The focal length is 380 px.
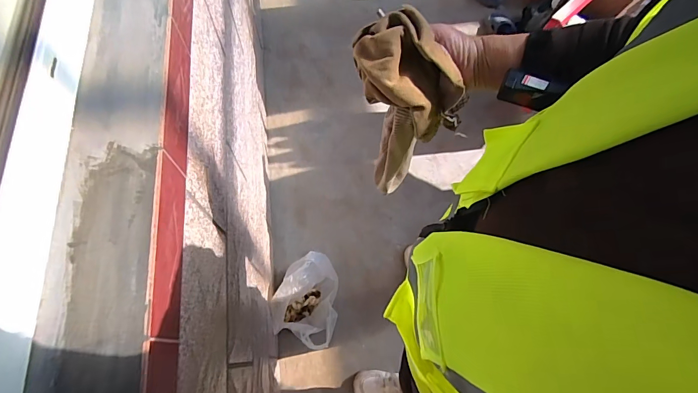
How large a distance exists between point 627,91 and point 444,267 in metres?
0.166

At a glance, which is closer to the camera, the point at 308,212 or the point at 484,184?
the point at 484,184

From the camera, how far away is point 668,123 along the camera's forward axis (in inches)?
7.17

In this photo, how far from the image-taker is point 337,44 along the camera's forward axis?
1.756 metres

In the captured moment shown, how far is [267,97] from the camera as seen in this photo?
1.591 meters

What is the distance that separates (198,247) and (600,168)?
17.98 inches

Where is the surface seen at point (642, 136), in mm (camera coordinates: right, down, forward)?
(150, -31, 192)

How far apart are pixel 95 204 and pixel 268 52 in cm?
152.0

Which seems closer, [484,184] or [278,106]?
[484,184]

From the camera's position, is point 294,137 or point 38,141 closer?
point 38,141

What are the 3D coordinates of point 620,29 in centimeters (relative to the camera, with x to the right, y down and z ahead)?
(26.8, -16.4, 37.1)

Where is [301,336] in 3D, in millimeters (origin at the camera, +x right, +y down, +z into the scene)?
(-137, 407, 1096)

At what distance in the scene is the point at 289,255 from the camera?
1331 millimetres

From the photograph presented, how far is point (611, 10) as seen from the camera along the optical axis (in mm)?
1396

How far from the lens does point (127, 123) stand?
430mm

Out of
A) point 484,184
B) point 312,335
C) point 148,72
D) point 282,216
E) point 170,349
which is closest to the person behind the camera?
point 484,184

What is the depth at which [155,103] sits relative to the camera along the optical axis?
446 millimetres

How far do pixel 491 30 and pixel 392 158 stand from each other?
154.9 cm

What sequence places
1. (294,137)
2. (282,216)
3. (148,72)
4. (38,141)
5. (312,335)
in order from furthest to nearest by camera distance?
(294,137) > (282,216) > (312,335) > (38,141) > (148,72)

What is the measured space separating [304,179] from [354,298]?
491mm

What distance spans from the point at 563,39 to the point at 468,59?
9.5 centimetres

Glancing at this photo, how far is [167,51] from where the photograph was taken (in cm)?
47.8

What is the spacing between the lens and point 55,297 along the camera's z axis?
355 millimetres
